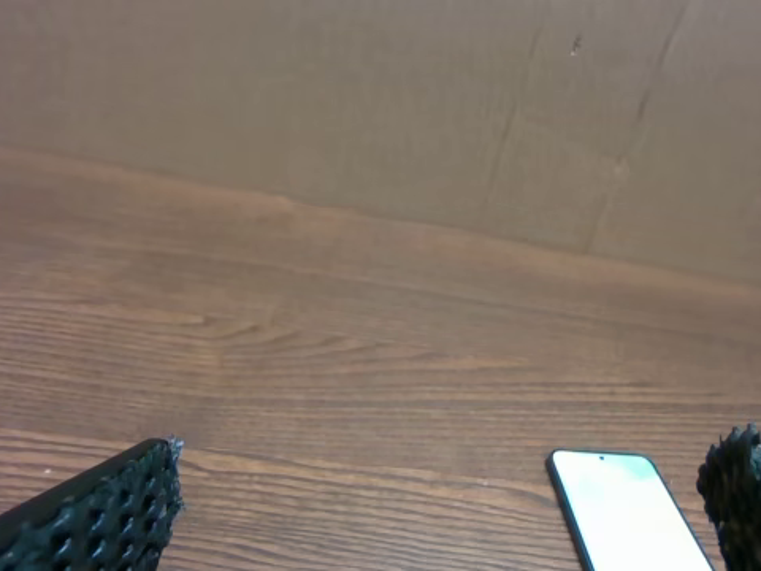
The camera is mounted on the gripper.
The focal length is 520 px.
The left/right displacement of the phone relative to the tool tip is 0.120 meters right.
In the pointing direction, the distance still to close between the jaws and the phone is 0.132 meters.
